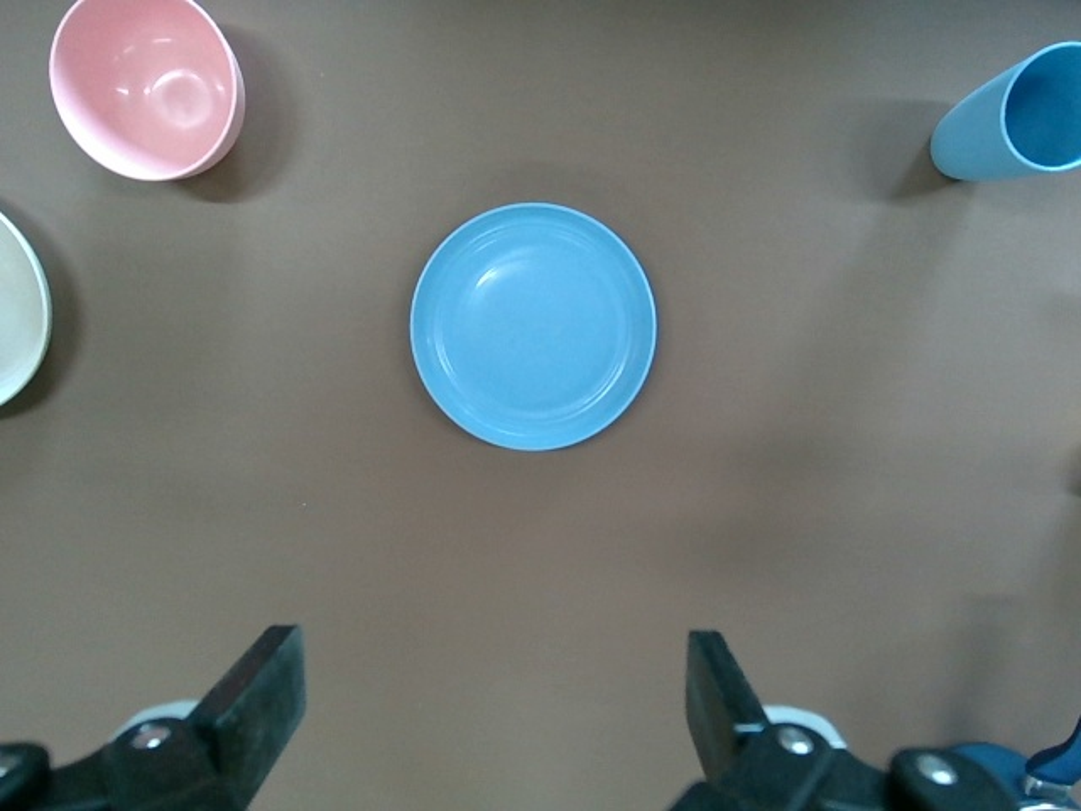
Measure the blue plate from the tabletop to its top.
1.6 centimetres
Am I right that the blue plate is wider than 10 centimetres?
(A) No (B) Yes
B
